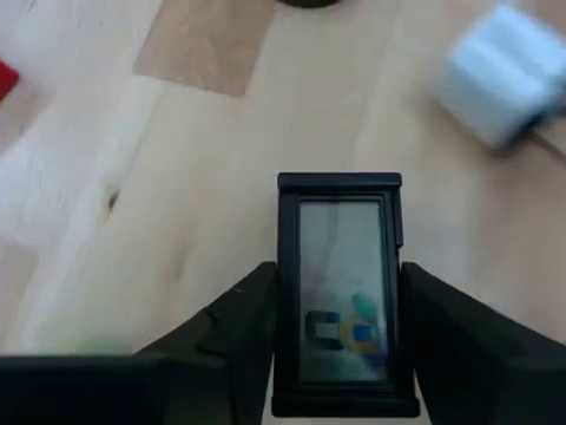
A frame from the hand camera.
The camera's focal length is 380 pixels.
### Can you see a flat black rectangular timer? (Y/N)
Y

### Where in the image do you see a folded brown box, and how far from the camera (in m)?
not in this picture

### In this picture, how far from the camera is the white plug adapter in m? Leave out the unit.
0.101

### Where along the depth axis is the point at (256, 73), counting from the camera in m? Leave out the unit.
0.144

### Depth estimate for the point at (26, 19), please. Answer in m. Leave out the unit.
0.163

